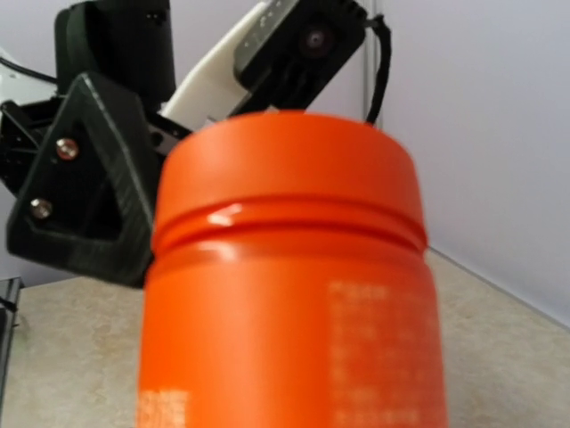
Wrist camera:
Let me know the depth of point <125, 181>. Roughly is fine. 109 mm
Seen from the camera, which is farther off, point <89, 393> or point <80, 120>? point <89, 393>
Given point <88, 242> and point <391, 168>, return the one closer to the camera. point <391, 168>
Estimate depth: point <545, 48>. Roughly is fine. 552 mm
